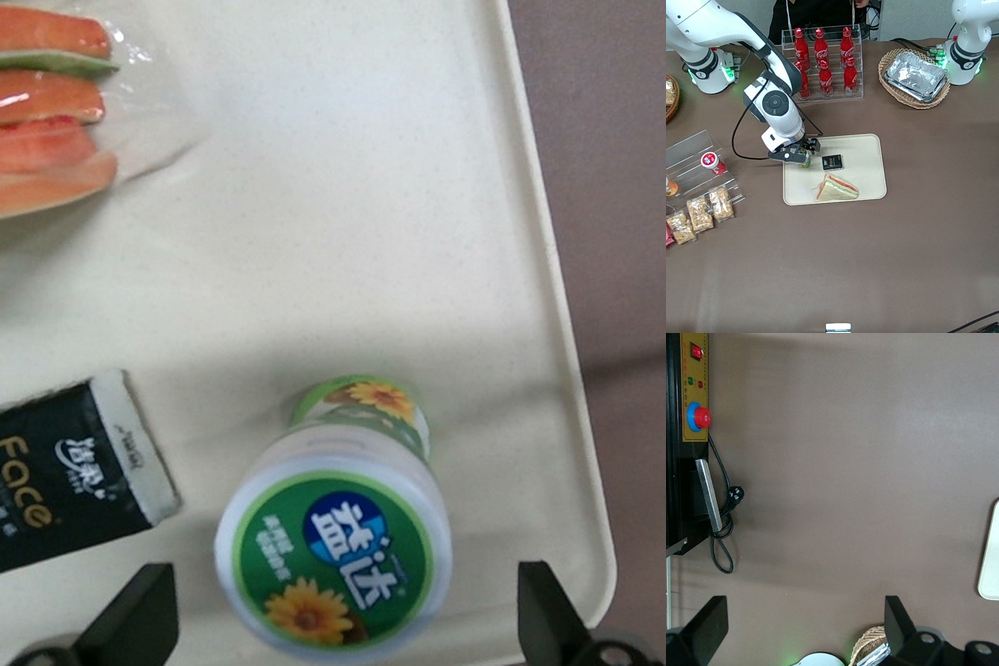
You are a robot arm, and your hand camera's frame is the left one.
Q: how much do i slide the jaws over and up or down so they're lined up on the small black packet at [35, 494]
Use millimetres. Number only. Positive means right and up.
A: -105, +7
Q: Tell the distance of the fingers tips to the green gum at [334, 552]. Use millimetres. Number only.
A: 27
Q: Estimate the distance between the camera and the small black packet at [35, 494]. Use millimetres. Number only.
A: 189
